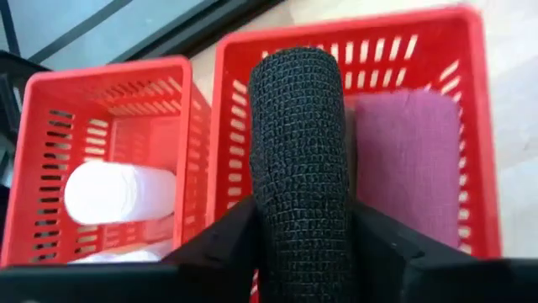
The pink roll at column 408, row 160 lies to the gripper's right.
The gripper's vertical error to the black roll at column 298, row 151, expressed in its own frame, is 1.0 in up.
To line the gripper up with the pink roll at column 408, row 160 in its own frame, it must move 0.7 in up.
